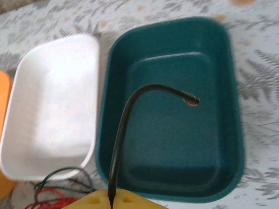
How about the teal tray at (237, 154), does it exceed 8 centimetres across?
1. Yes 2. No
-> 1
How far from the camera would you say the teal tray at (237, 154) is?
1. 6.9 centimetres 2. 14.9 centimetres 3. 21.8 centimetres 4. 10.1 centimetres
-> 3
